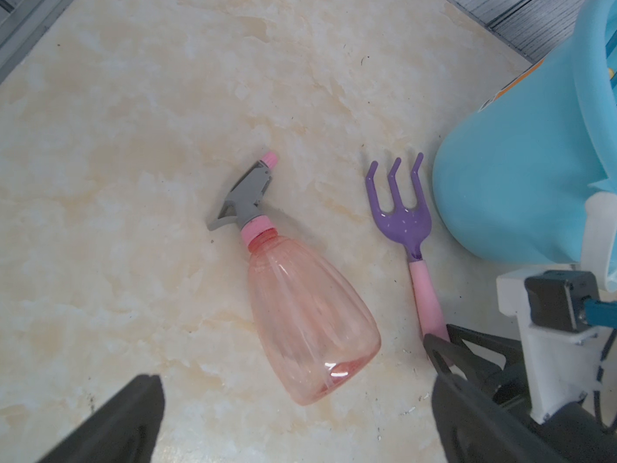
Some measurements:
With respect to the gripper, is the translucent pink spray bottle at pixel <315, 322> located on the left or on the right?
Right.

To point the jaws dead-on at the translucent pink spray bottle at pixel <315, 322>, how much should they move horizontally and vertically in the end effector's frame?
Right: 1.9 cm; down: 6.7 cm.

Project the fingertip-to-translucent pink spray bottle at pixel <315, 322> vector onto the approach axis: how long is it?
8.8 cm.

